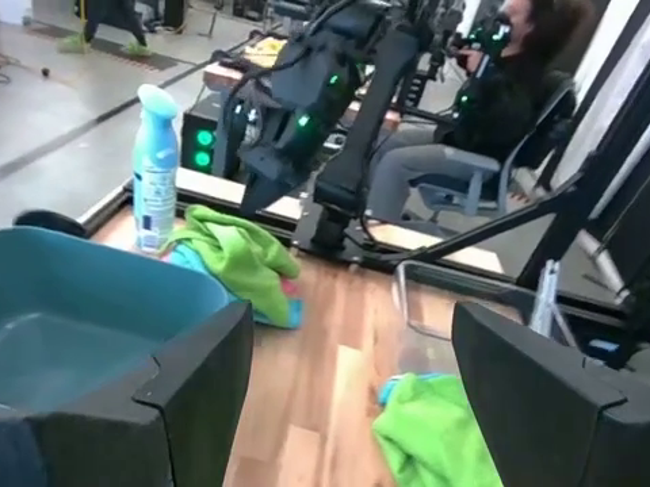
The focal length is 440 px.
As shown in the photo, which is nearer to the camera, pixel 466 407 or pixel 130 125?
pixel 466 407

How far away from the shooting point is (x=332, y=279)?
745 mm

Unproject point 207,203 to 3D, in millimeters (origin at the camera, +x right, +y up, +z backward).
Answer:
(-223, 76, -834)

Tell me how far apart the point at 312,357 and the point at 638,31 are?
12.221 feet

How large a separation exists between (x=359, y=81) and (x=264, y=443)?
1.362 ft

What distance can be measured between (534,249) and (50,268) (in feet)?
2.45

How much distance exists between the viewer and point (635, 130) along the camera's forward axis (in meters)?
0.62

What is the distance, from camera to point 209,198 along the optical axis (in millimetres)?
845

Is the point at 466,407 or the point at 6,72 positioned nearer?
the point at 466,407

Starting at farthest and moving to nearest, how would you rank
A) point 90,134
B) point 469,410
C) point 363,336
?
1. point 90,134
2. point 363,336
3. point 469,410

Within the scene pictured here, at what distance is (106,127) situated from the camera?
310.3 cm

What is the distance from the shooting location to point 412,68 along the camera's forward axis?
66.8cm

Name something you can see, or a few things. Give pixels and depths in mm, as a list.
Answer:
- table (318, 365): 580 mm

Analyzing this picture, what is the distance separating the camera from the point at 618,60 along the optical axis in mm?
3194

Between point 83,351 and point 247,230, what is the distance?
0.27 m

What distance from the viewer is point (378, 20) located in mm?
481

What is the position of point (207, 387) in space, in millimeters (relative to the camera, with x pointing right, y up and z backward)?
(-19, -24, -71)

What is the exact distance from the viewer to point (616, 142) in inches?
24.78
